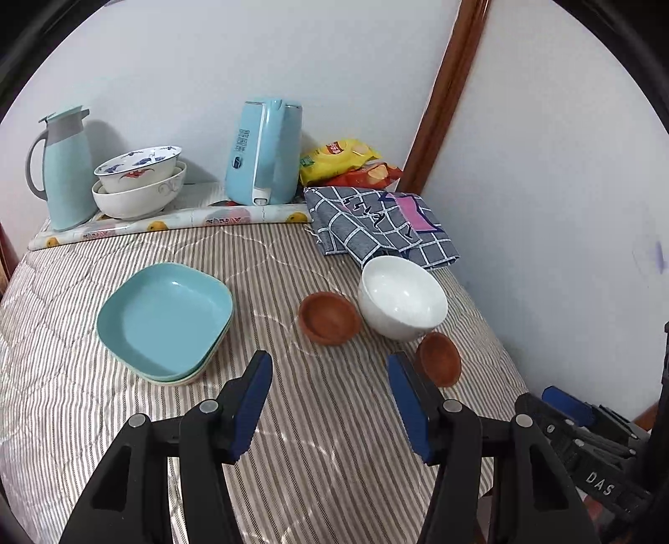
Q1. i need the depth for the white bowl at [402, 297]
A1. Approx. 35.4cm

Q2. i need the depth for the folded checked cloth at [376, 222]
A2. Approx. 44.5cm

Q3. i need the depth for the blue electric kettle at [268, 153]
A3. Approx. 33.2cm

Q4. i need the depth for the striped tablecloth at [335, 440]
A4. Approx. 22.4cm

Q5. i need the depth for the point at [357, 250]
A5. Approx. 36.3cm

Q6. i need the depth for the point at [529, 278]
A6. Approx. 41.7cm

